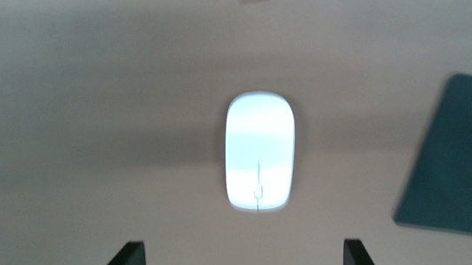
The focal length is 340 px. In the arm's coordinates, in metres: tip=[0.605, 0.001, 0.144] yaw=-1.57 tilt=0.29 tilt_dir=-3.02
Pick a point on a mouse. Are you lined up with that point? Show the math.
Mouse: pixel (259, 153)
Where the gripper would land: (249, 135)
Gap right in the picture: about 0.009 m
Gap up in the picture: about -0.017 m
Picture right, in the arm's axes = (cos(yaw), sin(yaw)) = (cos(-1.57), sin(-1.57)) = (0.001, -1.000)
Picture up, in the arm's axes = (-sin(yaw), cos(yaw)) = (1.000, 0.001)
Move = gap right * picture right + gap up * picture up = 0.009 * (0.001, -1.000) + (-0.017) * (1.000, 0.001) = (-0.017, -0.009) m
New position = tip + move = (0.605, 0.001) + (-0.017, -0.009) = (0.588, -0.008) m
Length of the move = sqrt((-0.017)^2 + (-0.009)^2) = 0.019 m
Lined up (within 0.02 m)? 0.019 < 0.02, so yes
